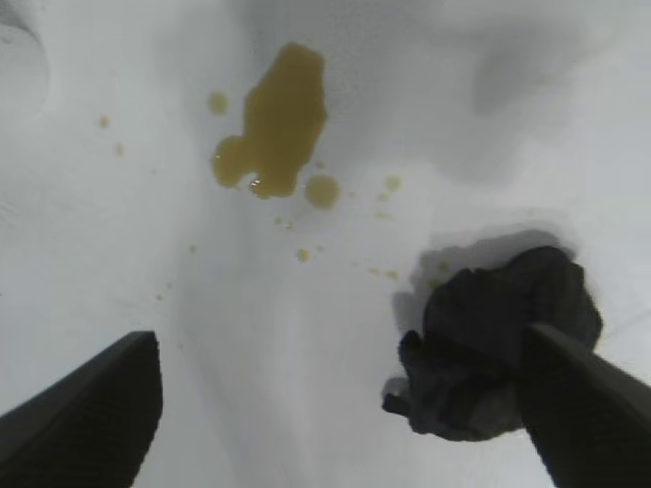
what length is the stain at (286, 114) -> Approx. 66 millimetres.
